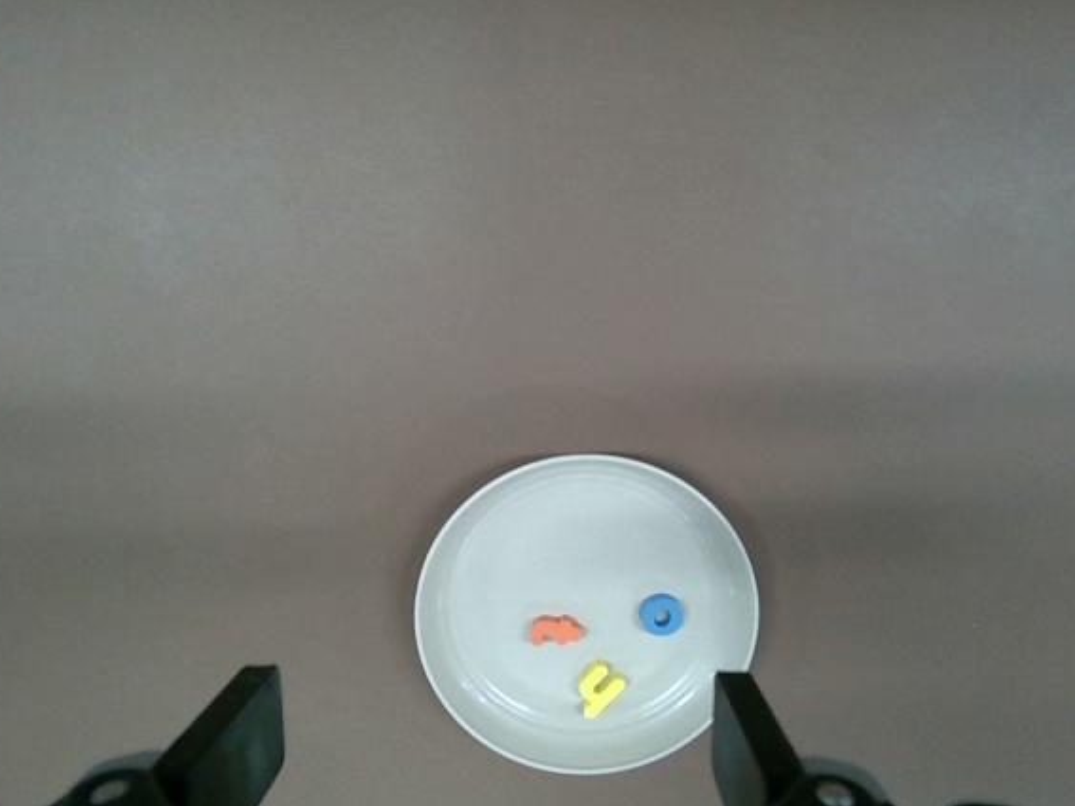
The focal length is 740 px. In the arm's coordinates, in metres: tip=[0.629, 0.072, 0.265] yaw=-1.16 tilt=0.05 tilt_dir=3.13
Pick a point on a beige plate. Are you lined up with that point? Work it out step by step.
Beige plate: at (491, 569)
Where the gripper would land: (536, 458)
Error right in the picture ≈ -0.029 m
Error up in the picture ≈ -0.071 m
Picture right, in the arm's axes = (cos(yaw), sin(yaw)) = (cos(-1.16), sin(-1.16)) = (0.399, -0.917)
Picture up, in the arm's axes = (-sin(yaw), cos(yaw)) = (0.917, 0.399)
Move = error right · picture right + error up · picture up = -0.029 · (0.399, -0.917) + (-0.071) · (0.917, 0.399) = (-0.077, -0.002) m
Goal = tip + move = (0.629, 0.072) + (-0.077, -0.002) = (0.552, 0.070) m
Length of the move = √((-0.077)² + (-0.002)²) = 0.077 m
Lined up (within 0.02 m)? 0.077 ≥ 0.02, so no
